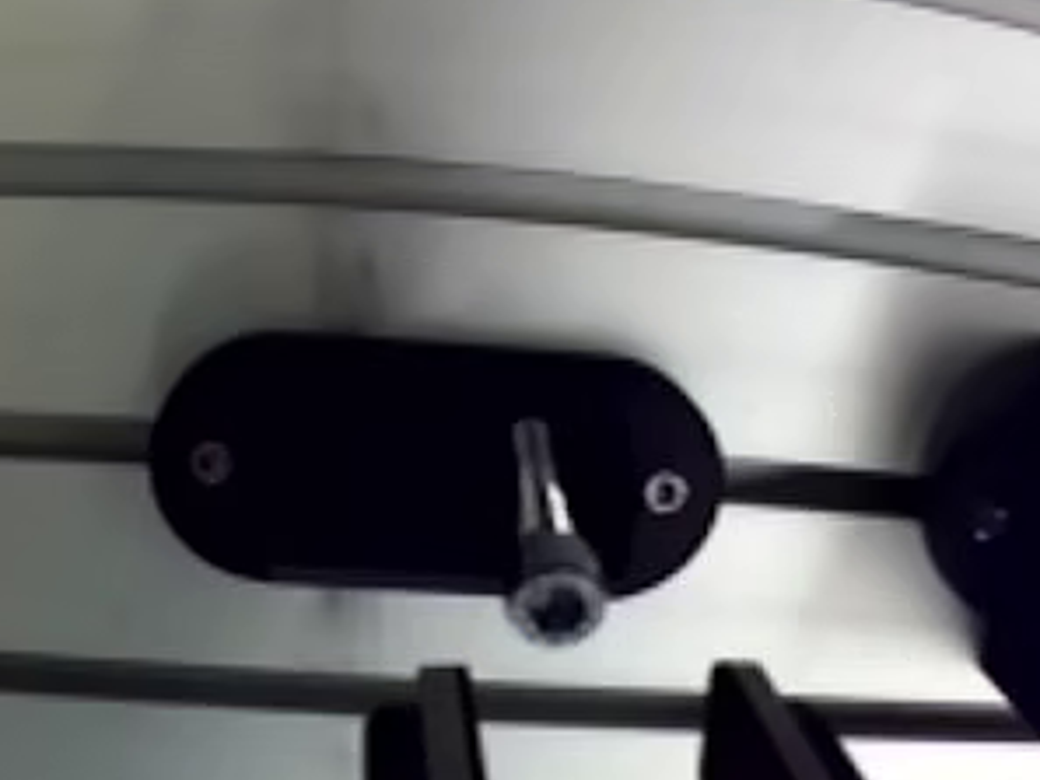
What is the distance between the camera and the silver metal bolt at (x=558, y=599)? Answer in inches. 7.9
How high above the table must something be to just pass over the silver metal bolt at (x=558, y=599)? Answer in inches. 2.2
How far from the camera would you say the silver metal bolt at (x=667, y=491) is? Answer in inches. 9.4
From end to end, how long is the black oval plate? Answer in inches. 4.1
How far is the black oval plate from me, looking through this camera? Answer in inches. 9.2
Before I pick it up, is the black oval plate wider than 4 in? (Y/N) N
